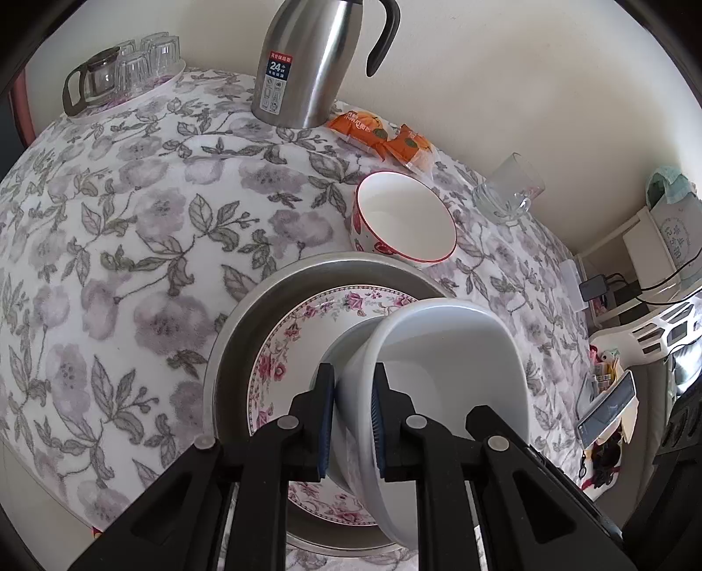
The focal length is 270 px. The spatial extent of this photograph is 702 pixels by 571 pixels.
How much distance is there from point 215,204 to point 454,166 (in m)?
0.420

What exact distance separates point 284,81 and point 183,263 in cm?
26.4

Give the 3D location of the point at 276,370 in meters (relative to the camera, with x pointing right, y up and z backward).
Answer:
(-0.051, -0.047, -0.178)

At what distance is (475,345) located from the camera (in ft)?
0.470

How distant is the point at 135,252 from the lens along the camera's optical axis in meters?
0.202

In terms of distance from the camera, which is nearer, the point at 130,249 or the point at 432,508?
the point at 432,508

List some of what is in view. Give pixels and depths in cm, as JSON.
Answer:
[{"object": "metal pan", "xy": [246, 316], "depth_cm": 16.8}, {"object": "floral plate", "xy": [298, 338], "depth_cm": 19.3}, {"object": "white bowl", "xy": [447, 351], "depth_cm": 15.3}, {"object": "red-rimmed bowl", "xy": [405, 219], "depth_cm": 31.3}]

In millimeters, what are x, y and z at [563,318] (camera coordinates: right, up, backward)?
(418, -31, -407)

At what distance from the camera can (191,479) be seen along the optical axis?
2.09 inches

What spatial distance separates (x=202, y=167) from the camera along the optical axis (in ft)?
0.831

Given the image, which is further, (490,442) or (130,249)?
(130,249)

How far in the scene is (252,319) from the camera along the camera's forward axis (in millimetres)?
170

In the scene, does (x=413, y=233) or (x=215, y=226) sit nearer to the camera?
(x=215, y=226)

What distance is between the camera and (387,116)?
0.438 meters

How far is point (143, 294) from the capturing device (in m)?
0.194

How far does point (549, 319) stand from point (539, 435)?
0.673ft

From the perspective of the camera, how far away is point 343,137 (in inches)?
13.36

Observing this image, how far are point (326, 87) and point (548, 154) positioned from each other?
46.9 centimetres
